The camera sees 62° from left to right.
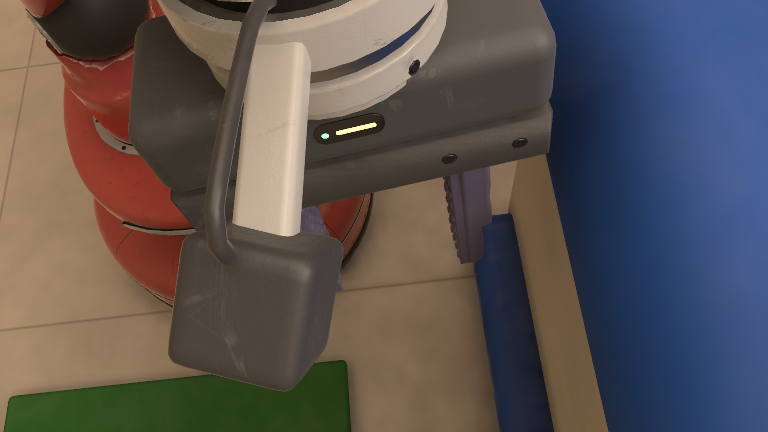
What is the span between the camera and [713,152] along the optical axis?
17.9cm

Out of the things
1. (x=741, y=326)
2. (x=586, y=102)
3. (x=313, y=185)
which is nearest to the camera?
(x=741, y=326)

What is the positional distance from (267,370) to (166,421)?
3.413 feet

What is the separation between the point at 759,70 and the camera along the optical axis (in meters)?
0.186

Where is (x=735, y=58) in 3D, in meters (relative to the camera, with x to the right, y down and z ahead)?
(0.103, -0.046, 0.189)

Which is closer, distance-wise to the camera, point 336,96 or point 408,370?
point 336,96

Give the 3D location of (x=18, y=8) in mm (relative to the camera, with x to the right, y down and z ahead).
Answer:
(-854, -485, 1498)

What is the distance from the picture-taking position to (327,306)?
0.387ft

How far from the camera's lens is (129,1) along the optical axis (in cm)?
63.9

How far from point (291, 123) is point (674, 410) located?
0.403 feet

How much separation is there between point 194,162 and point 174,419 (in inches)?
38.66

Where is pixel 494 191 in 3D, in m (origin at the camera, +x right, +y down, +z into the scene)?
(0.204, -0.045, 1.185)

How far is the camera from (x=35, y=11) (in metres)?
0.597

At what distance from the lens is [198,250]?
0.105 meters

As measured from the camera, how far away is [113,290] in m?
1.173

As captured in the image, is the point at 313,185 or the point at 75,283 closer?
the point at 313,185

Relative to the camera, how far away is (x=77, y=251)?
1214mm

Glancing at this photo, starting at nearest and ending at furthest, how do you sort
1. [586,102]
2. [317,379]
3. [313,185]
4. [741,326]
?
[741,326] → [313,185] → [586,102] → [317,379]

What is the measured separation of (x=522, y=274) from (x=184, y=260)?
973mm

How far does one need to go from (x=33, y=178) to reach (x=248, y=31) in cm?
136.5

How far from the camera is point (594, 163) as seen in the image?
7.90 inches

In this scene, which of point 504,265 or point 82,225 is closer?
point 504,265

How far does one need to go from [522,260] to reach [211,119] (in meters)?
0.924
